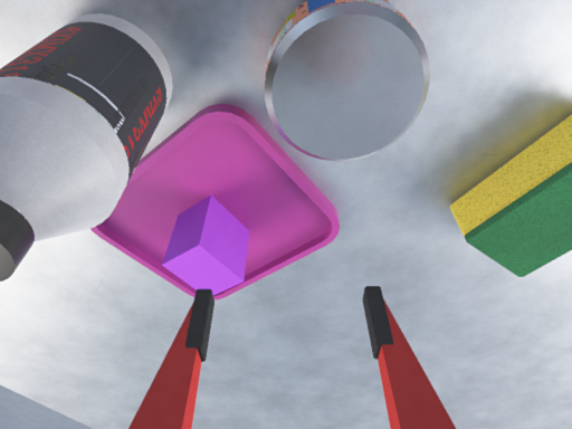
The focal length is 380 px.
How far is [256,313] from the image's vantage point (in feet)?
1.268

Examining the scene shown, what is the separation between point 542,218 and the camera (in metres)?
0.247

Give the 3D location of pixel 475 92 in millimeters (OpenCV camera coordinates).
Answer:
(114, -74, 231)

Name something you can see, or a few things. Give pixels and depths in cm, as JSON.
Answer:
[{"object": "sponge", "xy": [524, 206], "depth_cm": 24.0}, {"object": "bottle", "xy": [74, 129], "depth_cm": 13.8}, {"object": "can", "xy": [345, 77], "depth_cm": 19.0}, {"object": "block", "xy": [208, 247], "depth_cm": 25.0}, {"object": "tray", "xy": [237, 181], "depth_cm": 27.3}]

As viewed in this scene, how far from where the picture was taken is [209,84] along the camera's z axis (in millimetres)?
229

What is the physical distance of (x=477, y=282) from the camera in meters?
0.351

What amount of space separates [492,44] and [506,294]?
0.246 metres

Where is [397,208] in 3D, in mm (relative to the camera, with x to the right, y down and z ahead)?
(85, -5, 293)

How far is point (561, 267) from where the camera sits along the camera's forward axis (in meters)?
0.337

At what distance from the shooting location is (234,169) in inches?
10.47

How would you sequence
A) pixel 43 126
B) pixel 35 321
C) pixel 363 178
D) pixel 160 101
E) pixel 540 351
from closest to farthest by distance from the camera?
pixel 43 126 → pixel 160 101 → pixel 363 178 → pixel 35 321 → pixel 540 351

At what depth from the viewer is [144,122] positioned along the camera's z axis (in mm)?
183

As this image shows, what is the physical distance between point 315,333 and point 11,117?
0.347 m

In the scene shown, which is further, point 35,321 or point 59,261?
point 35,321

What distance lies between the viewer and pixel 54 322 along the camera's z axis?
39.9 centimetres

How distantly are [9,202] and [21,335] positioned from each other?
1.235 feet

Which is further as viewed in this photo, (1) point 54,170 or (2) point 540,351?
(2) point 540,351

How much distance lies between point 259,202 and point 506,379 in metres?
0.412
